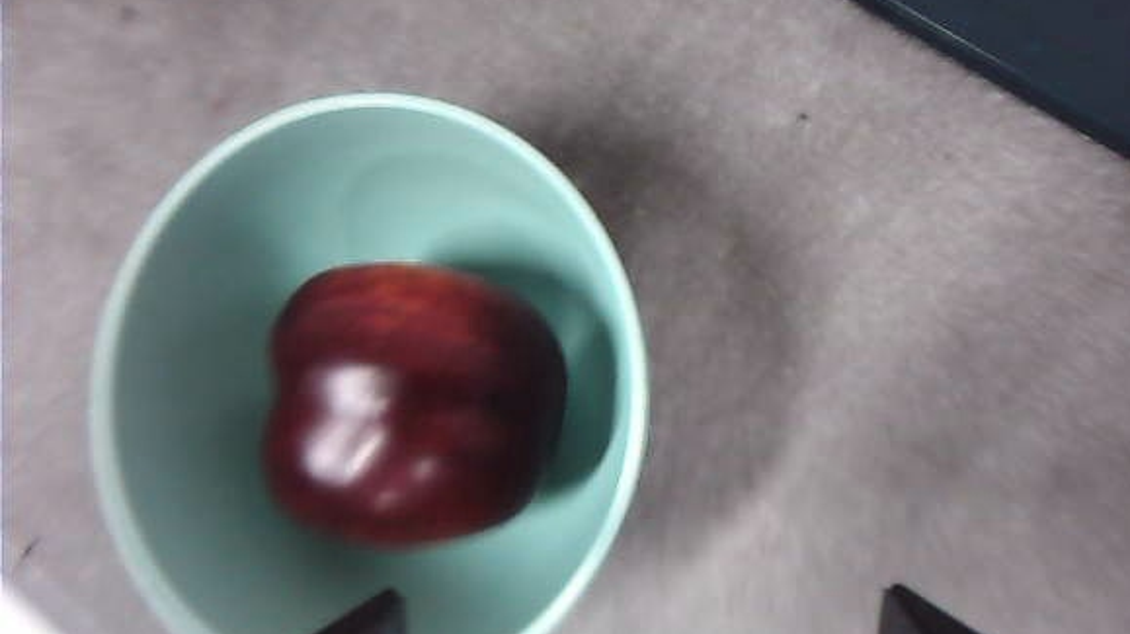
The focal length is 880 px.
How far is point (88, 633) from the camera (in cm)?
25.3
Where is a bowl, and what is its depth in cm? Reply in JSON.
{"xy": [217, 235], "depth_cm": 19.6}
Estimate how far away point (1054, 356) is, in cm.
19.5
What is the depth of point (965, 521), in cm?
19.8
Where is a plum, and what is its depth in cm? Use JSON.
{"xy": [414, 404], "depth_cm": 17.2}
